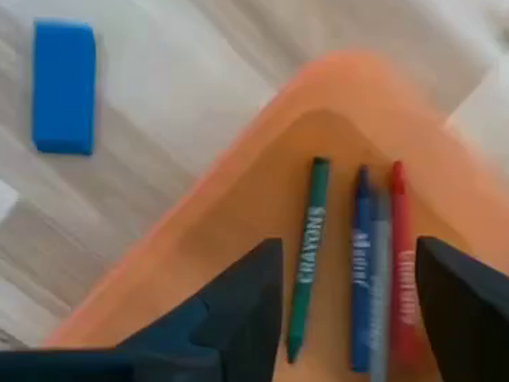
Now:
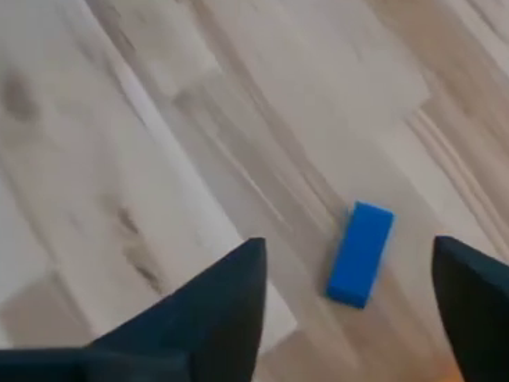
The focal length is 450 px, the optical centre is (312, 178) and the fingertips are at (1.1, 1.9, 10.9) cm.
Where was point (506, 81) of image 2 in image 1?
out of view
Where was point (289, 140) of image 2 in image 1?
out of view
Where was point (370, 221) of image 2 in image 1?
[63, 42]
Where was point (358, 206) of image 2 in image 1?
[39, 25]
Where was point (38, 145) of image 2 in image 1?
out of view
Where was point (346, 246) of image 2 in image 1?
[37, 82]
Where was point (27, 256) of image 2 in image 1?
out of view
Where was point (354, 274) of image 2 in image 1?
[66, 117]
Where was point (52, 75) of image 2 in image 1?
out of view
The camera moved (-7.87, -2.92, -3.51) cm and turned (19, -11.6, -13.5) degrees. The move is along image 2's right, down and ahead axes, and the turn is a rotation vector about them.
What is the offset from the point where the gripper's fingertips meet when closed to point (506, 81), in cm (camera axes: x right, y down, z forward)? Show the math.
Same point in image 1: out of view, so can't triangulate
Estimated depth: about 23.9 cm
Right of the camera = (x - centre x) * depth / focal length = (506 - 312) * 23.9 / 450 = 10.3 cm
Down from the camera = (y - centre y) * depth / focal length = (81 - 178) * 23.9 / 450 = -5.2 cm
Offset = (right, down, depth) - fingertips = (10.3, -5.2, 23.9) - (1.1, 1.9, 10.9) = (9.2, -7.1, 13.0) cm
Between the fingers? no
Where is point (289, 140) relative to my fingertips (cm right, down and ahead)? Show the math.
Same point in image 1: out of view, so can't triangulate
Estimated depth: about 24.4 cm
Right of the camera = (x - centre x) * depth / focal length = (289 - 312) * 24.4 / 450 = -1.2 cm
Down from the camera = (y - centre y) * depth / focal length = (140 - 178) * 24.4 / 450 = -2.1 cm
Offset = (right, down, depth) - fingertips = (-1.2, -2.1, 24.4) - (1.1, 1.9, 10.9) = (-2.3, -4.0, 13.5) cm
Between the fingers? no
